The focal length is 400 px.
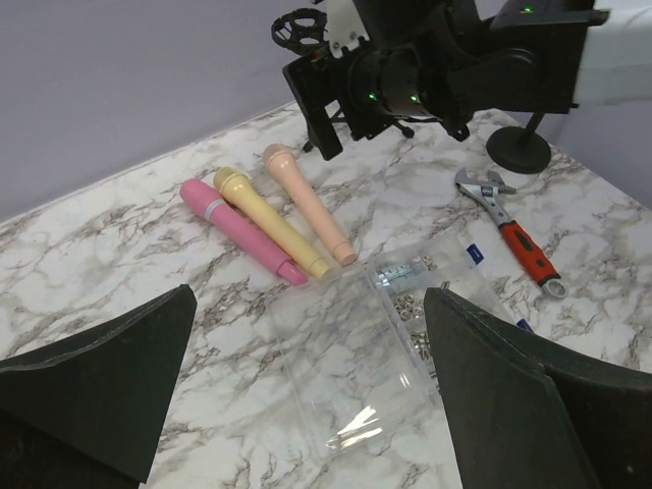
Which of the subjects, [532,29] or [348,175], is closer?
[532,29]

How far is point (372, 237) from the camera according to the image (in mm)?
588

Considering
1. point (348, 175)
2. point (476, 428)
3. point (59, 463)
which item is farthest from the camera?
point (348, 175)

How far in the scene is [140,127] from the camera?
62.1 cm

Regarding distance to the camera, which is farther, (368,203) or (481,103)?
(368,203)

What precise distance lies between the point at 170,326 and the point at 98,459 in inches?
1.84

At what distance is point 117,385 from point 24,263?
0.578 meters

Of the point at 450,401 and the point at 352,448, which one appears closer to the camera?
the point at 450,401

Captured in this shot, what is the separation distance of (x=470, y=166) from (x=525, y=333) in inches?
25.12

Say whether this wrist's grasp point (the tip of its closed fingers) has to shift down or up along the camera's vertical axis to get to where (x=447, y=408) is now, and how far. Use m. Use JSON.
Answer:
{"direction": "down", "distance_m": 0.031}

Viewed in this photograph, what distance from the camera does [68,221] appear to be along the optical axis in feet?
1.917

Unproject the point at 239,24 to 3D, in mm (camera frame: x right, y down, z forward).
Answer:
(-137, -346, 609)

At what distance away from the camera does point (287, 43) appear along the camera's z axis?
54.1 cm

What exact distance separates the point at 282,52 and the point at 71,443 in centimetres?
71.7

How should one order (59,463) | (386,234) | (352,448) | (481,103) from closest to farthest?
(59,463), (481,103), (352,448), (386,234)

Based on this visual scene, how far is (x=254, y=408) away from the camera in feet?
1.466

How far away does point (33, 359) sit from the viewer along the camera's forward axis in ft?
0.275

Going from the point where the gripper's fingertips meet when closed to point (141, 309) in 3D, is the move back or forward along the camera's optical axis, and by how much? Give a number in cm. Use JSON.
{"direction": "back", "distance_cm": 2.8}

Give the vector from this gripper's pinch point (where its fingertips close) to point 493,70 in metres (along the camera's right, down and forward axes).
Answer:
(0.110, -0.131, 0.099)

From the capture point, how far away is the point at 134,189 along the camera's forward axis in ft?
2.049

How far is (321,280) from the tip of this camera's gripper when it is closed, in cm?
39.5

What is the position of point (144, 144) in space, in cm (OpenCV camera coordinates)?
(-30.0, -17.1, 64.4)

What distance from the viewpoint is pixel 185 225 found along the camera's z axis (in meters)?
0.589

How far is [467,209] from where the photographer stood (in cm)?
62.7

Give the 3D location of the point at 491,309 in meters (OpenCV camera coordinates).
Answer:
(0.213, 0.078, 0.520)

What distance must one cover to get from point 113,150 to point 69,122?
7.5 cm

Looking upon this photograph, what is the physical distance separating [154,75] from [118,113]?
7.7 cm
